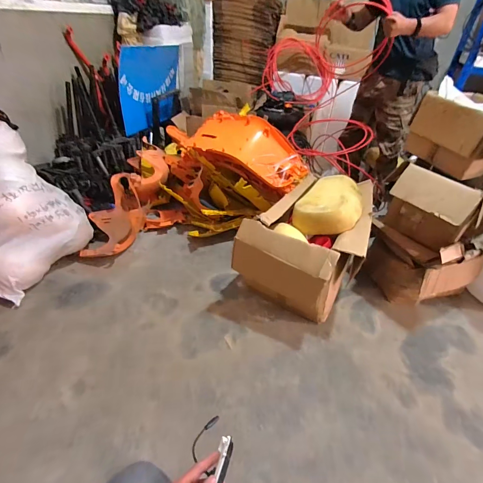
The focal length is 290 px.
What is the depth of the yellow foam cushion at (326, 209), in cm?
126.7
